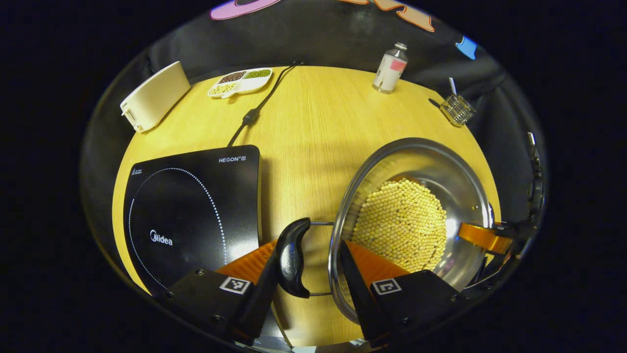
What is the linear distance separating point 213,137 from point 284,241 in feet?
0.761

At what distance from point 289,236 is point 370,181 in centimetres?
10.7

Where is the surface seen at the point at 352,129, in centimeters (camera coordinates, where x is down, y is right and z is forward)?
(-9.2, 6.8, 24.9)

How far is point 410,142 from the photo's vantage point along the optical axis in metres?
0.141

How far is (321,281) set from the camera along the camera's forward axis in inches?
5.80

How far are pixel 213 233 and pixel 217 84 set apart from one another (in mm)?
411

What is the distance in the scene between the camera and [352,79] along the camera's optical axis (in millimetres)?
339

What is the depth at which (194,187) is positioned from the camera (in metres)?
0.135

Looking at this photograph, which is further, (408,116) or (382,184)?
(408,116)

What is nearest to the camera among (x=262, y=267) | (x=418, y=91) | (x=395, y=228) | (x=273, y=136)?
(x=262, y=267)

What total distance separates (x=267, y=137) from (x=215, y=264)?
207 mm

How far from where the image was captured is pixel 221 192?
5.38 inches

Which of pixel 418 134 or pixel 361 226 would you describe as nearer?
pixel 361 226

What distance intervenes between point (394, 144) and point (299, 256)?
0.465 feet

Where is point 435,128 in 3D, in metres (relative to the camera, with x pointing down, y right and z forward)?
(-0.142, 0.309, 0.287)

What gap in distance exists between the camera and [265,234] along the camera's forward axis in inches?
6.59

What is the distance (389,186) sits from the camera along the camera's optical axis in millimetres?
183

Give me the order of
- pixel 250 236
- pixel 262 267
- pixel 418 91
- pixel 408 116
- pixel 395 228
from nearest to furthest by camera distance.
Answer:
1. pixel 262 267
2. pixel 250 236
3. pixel 395 228
4. pixel 408 116
5. pixel 418 91

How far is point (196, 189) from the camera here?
0.440 feet

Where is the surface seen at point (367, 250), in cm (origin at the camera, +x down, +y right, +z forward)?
(6.8, 4.5, 11.2)

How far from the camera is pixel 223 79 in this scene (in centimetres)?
29.7

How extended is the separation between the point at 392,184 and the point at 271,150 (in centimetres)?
17.4
